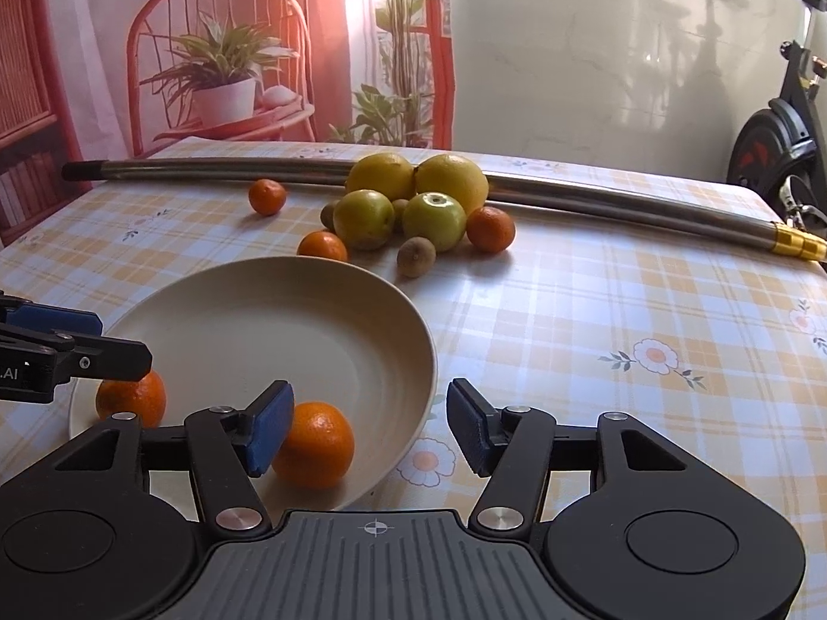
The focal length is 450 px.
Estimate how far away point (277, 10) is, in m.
0.802
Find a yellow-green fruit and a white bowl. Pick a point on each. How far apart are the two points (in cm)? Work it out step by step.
Yellow-green fruit: pixel (455, 175), depth ≈ 34.7 cm
White bowl: pixel (326, 326), depth ≈ 27.0 cm
Offset across the image ≈ 14.8 cm
Depth offset = 34.7 − 27.0 = 7.7 cm
Distance = √(offset across the image² + depth offset²) = √(14.8² + 7.7²) = 16.7 cm
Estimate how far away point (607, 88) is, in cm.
118.1
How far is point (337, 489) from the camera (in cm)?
17.4
